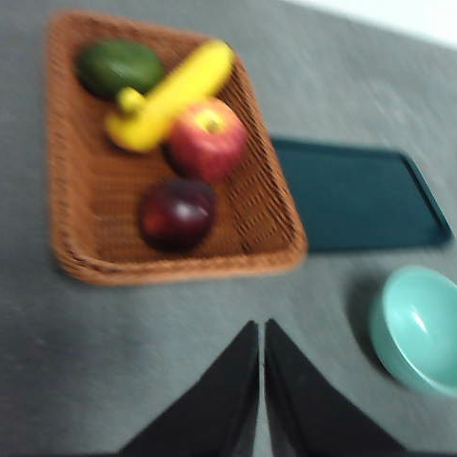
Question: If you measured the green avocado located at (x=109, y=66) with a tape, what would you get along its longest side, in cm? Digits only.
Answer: 7.9

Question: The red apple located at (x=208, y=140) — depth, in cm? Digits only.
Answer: 37.9

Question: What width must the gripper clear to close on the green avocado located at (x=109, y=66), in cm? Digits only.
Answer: 4.7

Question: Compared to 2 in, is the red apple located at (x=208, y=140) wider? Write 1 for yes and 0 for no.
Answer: 1

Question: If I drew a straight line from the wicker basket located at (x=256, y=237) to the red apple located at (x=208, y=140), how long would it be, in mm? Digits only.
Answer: 97

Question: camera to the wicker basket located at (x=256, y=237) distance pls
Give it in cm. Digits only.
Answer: 39.6

